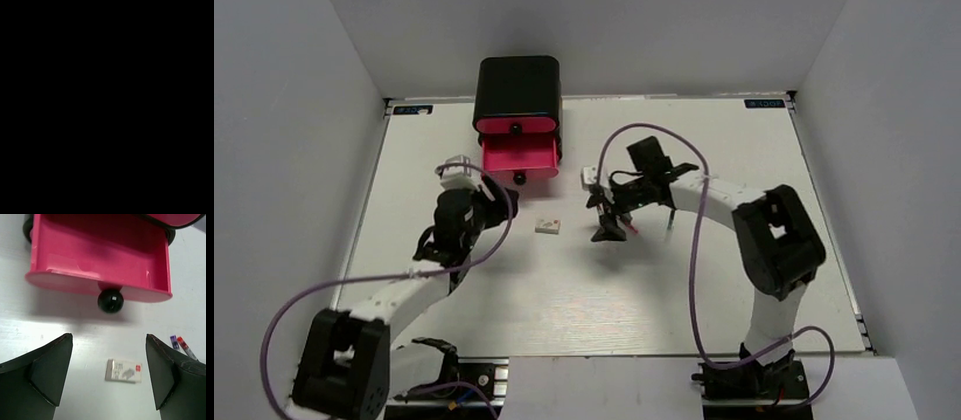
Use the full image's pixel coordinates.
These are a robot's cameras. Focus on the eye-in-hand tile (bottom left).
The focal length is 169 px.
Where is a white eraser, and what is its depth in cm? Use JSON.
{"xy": [124, 371], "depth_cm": 25.4}
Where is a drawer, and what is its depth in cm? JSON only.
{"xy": [101, 261], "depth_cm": 22.0}
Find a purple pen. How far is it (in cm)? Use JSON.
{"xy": [174, 342], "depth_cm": 33.3}
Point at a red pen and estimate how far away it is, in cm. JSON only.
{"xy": [186, 348], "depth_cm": 34.1}
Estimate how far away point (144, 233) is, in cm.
24.5
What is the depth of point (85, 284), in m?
0.179
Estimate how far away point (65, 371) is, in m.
0.131
